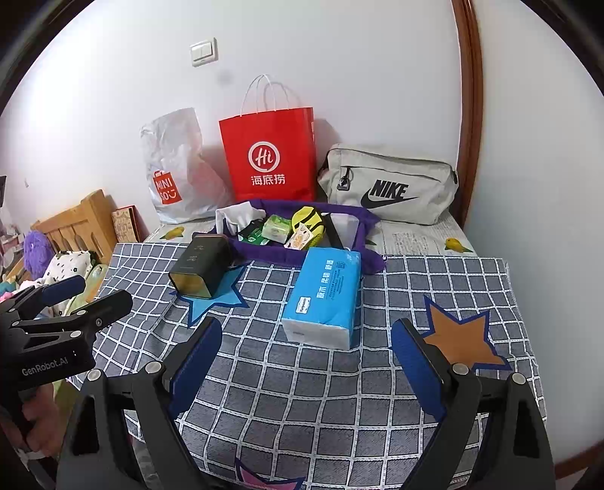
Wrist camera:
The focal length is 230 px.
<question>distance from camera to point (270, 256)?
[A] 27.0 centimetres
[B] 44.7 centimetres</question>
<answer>[B]</answer>
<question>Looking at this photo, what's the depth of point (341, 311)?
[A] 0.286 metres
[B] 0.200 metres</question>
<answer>[A]</answer>
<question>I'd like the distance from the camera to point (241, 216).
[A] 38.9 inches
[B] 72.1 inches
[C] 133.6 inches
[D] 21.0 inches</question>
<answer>[D]</answer>
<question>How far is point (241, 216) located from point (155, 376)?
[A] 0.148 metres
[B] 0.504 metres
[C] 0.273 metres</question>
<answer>[B]</answer>
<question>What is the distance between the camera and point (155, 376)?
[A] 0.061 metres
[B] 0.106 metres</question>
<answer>[A]</answer>
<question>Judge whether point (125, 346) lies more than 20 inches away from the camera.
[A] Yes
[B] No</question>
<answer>[B]</answer>
